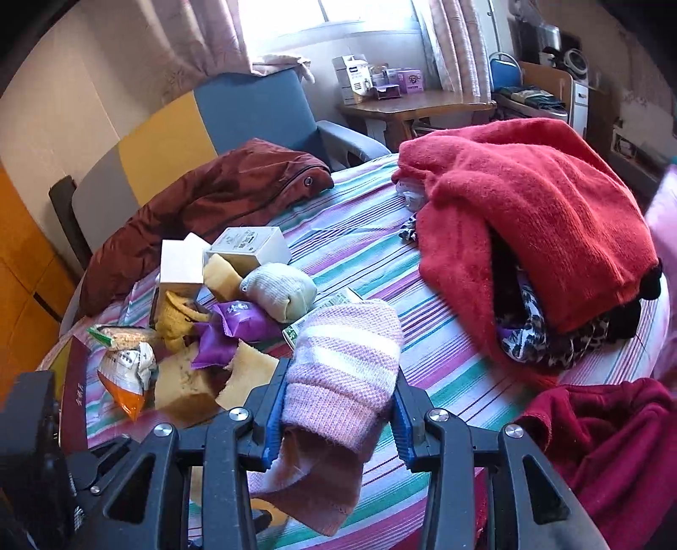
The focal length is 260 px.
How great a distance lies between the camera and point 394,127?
710 millimetres

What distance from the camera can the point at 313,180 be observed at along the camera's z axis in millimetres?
379

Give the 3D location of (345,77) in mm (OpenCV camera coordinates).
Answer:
(35, -904, 791)

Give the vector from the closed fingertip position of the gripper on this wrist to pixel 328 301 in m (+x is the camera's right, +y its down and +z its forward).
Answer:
(-0.010, -0.032, 0.137)

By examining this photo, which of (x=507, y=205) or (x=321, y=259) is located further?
(x=321, y=259)

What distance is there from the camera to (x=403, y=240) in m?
0.300

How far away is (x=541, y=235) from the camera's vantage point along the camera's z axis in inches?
5.64

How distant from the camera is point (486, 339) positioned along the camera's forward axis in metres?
0.170

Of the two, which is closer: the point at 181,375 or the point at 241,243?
the point at 181,375

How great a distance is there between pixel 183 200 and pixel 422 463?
50.1cm

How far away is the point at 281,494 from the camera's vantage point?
0.080 meters

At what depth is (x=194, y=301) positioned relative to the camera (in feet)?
0.872

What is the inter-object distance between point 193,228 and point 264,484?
1.350ft

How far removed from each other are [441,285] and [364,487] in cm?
18.4

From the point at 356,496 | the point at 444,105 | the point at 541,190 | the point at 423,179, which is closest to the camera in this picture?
the point at 356,496

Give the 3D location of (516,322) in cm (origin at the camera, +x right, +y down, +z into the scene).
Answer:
(13.5, 2.0, 16.2)

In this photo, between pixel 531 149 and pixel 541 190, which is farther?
pixel 531 149

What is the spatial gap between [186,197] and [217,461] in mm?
471

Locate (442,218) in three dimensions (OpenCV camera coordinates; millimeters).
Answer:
(111, -82, 251)

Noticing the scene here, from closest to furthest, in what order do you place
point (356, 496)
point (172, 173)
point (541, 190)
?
point (356, 496) < point (541, 190) < point (172, 173)

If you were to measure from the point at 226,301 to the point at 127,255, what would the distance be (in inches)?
12.17

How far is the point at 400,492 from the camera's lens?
0.136 metres

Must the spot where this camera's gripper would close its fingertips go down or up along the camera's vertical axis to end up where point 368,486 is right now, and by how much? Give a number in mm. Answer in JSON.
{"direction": "down", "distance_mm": 95}

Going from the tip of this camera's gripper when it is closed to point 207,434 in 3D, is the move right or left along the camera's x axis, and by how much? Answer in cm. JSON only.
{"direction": "left", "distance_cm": 4.0}

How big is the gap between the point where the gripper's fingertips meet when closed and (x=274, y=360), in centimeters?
7.8

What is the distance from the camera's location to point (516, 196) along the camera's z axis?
6.29 inches

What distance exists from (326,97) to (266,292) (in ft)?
3.747
